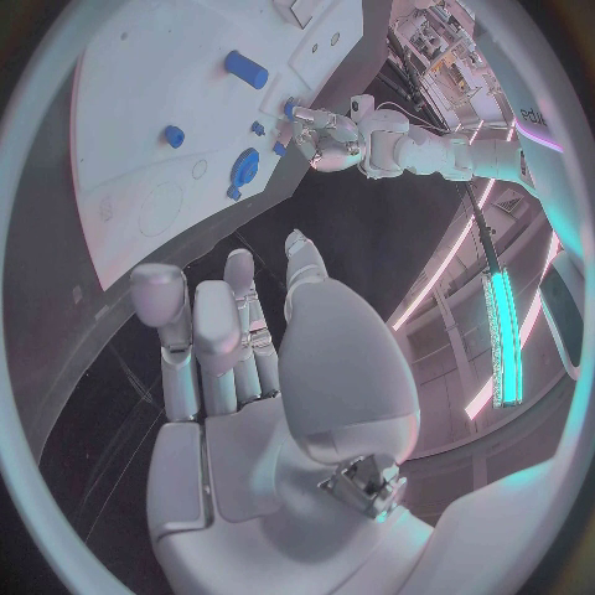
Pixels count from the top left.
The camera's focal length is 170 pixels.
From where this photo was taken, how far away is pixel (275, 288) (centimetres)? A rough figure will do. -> 90 cm
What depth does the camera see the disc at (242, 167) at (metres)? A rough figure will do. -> 0.23 m
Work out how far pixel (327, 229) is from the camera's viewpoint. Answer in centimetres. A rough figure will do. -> 100 cm
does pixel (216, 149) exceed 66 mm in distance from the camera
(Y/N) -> Y
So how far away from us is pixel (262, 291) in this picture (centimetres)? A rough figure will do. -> 85 cm
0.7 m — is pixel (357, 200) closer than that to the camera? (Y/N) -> N
